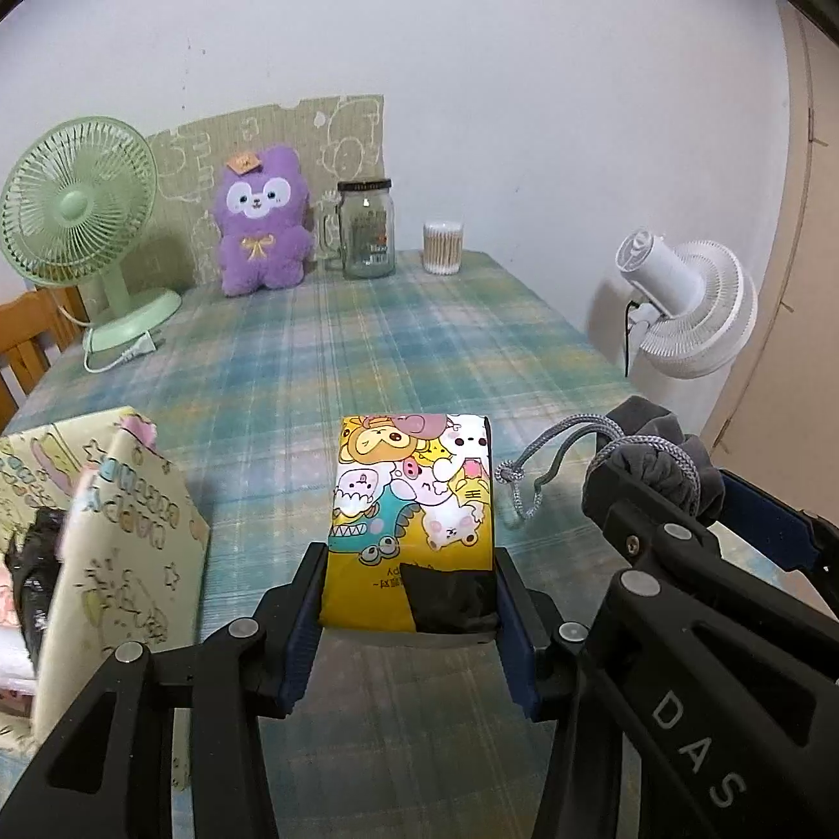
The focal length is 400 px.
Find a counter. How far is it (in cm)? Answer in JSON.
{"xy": [401, 349], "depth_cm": 36.4}
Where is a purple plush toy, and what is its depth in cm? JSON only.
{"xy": [262, 223], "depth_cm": 44.1}
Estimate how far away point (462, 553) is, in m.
0.104
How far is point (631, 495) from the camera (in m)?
0.099
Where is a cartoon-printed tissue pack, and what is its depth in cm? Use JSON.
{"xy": [414, 510], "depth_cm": 11.1}
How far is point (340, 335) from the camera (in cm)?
39.0
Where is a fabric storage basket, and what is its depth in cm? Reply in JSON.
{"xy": [142, 517], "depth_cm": 14.0}
